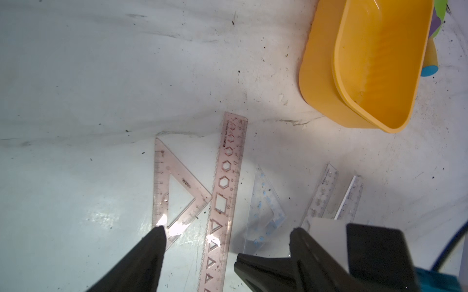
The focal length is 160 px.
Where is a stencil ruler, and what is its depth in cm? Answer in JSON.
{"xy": [229, 177], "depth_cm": 19.4}
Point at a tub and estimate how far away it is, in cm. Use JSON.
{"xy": [319, 75], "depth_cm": 19.1}
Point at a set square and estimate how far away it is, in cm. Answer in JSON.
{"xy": [161, 182], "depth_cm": 16.6}
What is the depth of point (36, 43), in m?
0.13
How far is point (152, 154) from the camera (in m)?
0.16
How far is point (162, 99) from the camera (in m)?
0.17
